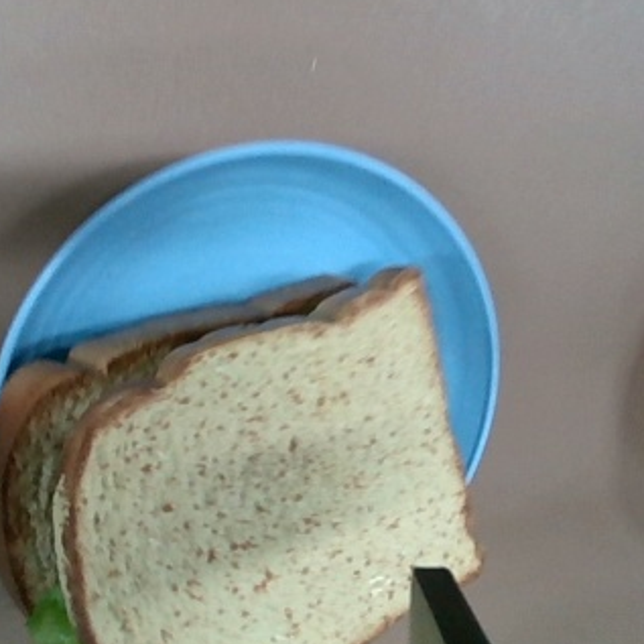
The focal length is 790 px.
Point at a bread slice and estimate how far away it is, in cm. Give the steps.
Location: (252, 500)
Endpoints: (63, 588), (456, 444)
Size in pixels = √((456 - 63)² + (588 - 444)²) = 419 px
Actual size ≈ 13.3 cm
Distance from the camera = focal length × actual size / size in pixels = 790 × 13.3 / 419 = 25.1 cm
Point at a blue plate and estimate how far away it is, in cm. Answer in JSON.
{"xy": [230, 222], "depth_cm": 28.2}
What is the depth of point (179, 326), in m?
0.273
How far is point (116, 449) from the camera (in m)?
0.216
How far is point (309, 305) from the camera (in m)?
0.284
